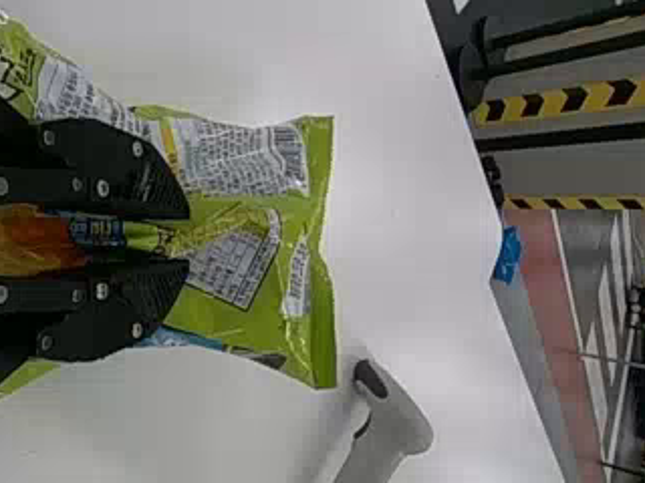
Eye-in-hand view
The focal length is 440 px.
- Say which is more distant from the camera: the surface at (275,405) or the surface at (440,407).
A: the surface at (275,405)
B: the surface at (440,407)
- B
- Along the viewing direction, how far away is the surface at (593,262)?
A: 35.5 feet
B: 16.5 feet
- B
- Find the depth of the surface at (605,415).
A: 20.1 feet
B: 36.6 feet
- A
- From the camera, how far is the surface at (367,222)?
A: 1.4 feet
B: 2.6 feet
- A
